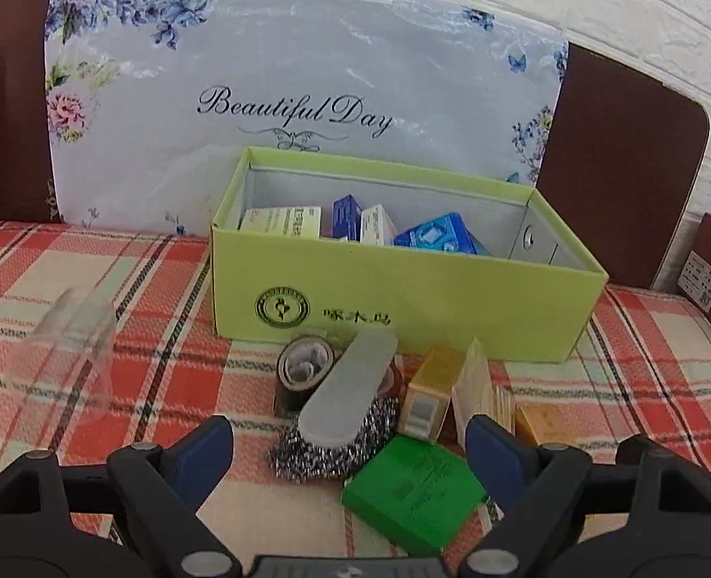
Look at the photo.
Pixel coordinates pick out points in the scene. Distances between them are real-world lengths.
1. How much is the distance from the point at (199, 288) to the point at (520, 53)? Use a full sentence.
The Euclidean distance from the point at (199, 288) to the point at (520, 53) measures 35 cm.
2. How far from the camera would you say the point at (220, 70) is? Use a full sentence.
From the lens, the point at (220, 70) is about 38 cm away.
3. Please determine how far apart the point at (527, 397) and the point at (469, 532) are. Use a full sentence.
The point at (527, 397) and the point at (469, 532) are 13 cm apart.
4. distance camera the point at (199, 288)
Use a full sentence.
The point at (199, 288) has a depth from the camera of 38 cm.
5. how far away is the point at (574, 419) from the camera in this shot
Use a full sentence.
The point at (574, 419) has a depth from the camera of 32 cm.
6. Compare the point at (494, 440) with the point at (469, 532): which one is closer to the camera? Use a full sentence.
Of the point at (494, 440) and the point at (469, 532), the shallower in depth is the point at (494, 440).
